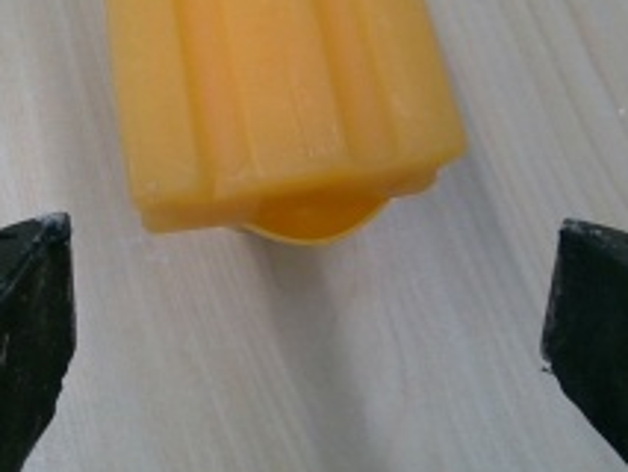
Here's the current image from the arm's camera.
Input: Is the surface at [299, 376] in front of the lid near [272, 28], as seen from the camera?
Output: No
